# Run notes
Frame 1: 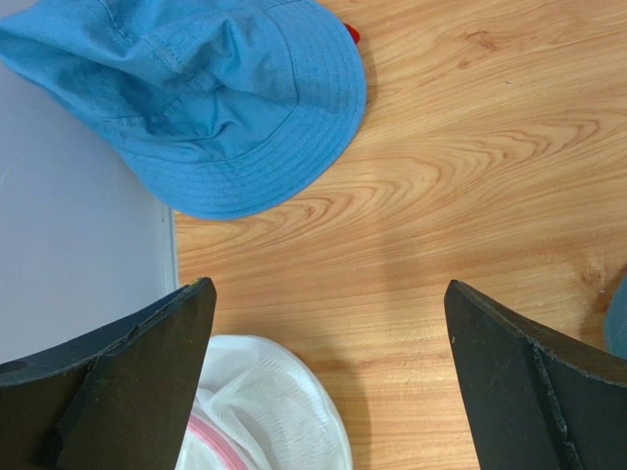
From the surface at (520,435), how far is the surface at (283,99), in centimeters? I get 28.2 cm.
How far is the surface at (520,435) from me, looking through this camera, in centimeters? Roughly 8.8 cm from the viewpoint.
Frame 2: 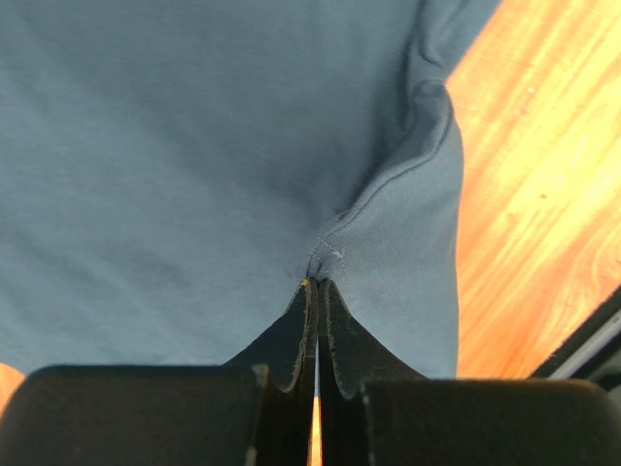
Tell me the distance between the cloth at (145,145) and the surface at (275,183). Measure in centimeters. Around 6.2 cm, point to point.
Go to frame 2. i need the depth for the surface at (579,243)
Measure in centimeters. I'd say 22.3 cm.
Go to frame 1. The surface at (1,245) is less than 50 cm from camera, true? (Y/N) Y.
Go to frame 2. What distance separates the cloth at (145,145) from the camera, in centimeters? Depth: 19.3 cm.
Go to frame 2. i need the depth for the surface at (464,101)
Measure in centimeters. Estimated at 18.1 cm.
